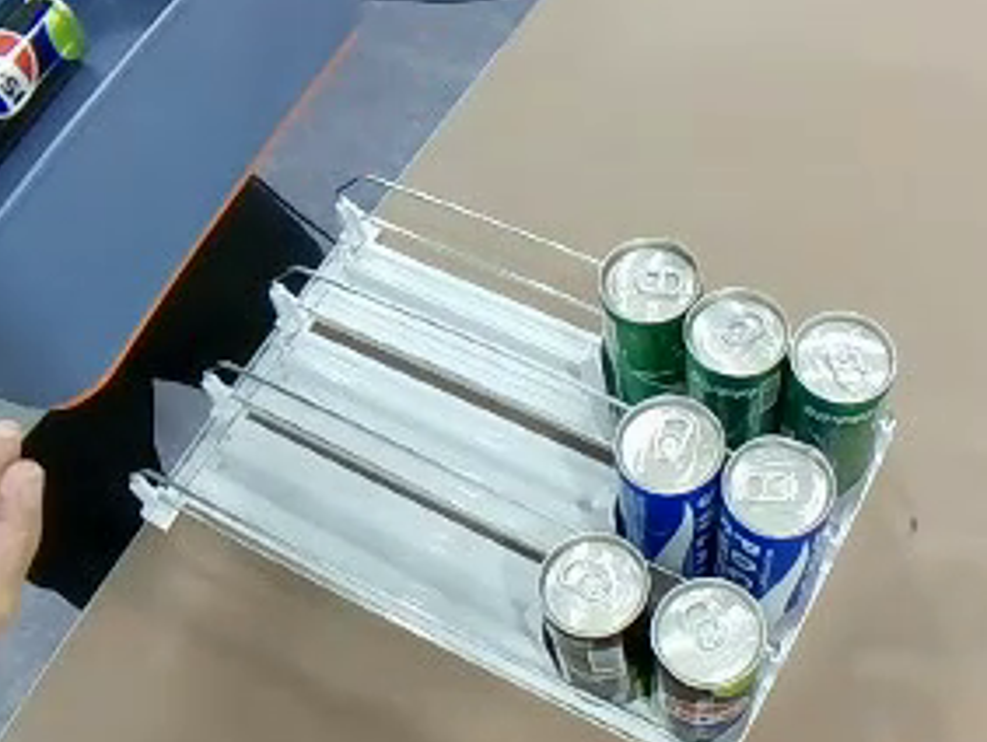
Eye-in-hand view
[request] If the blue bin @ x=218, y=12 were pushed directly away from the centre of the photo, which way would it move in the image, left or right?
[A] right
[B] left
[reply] [B] left
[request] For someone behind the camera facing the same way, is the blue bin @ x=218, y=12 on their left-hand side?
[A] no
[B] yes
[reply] [B] yes
